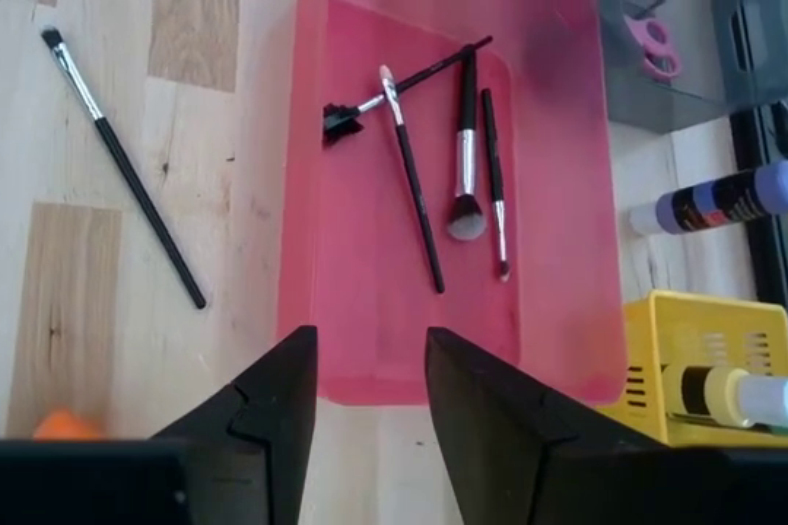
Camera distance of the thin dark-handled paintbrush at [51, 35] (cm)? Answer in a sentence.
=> Relative to the camera, the thin dark-handled paintbrush at [51, 35] sits at a depth of 22.6 centimetres.
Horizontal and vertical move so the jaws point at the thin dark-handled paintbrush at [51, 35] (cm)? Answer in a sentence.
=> Depth aside, aligning with the thin dark-handled paintbrush at [51, 35] needs a move of 14.4 centimetres to the left and 7.9 centimetres up.
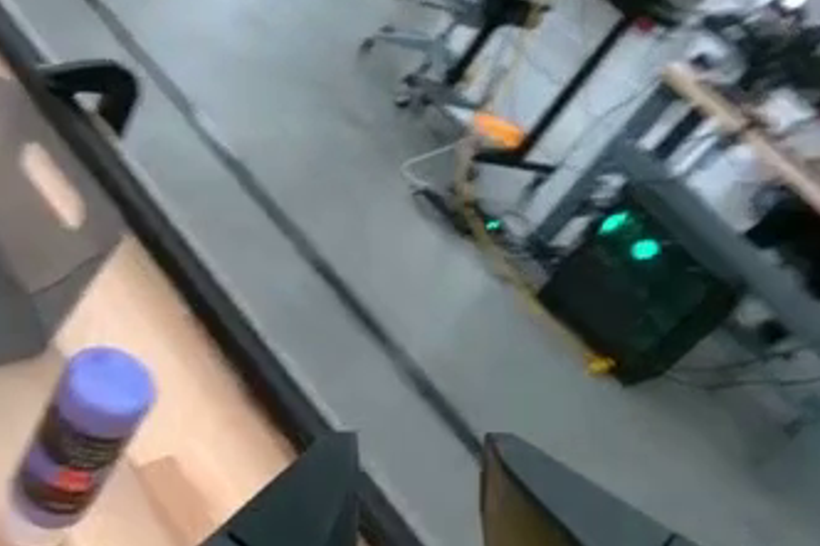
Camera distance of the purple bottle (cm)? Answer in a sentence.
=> Relative to the camera, the purple bottle sits at a depth of 28.2 centimetres.
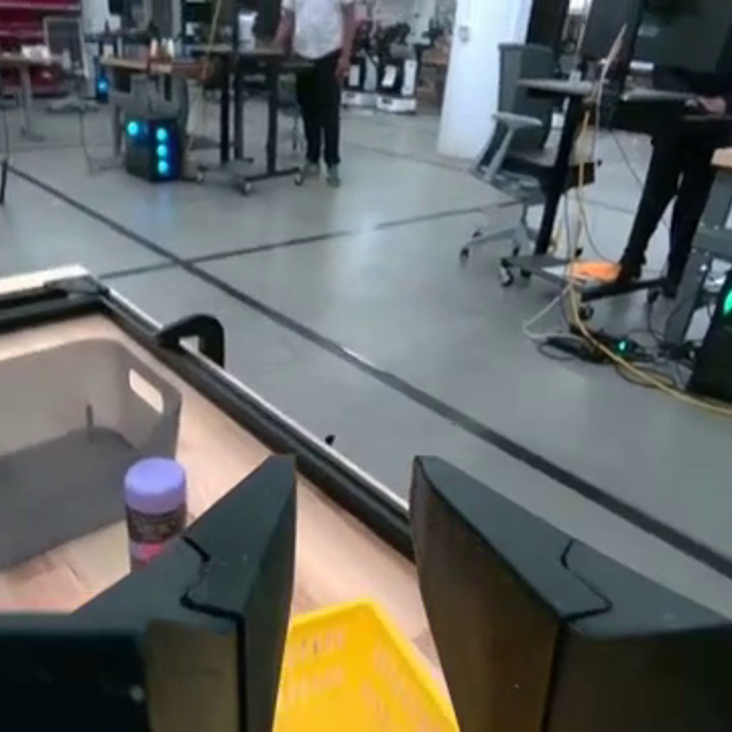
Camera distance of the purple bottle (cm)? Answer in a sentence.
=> Relative to the camera, the purple bottle sits at a depth of 35.9 centimetres.
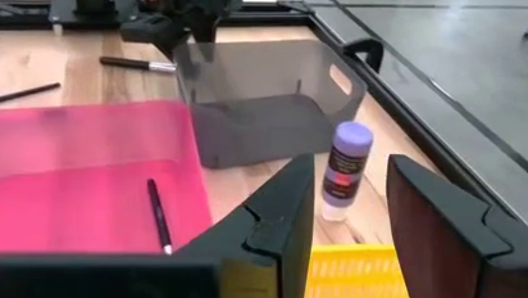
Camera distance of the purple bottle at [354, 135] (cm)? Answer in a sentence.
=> Relative to the camera, the purple bottle sits at a depth of 35.5 centimetres.
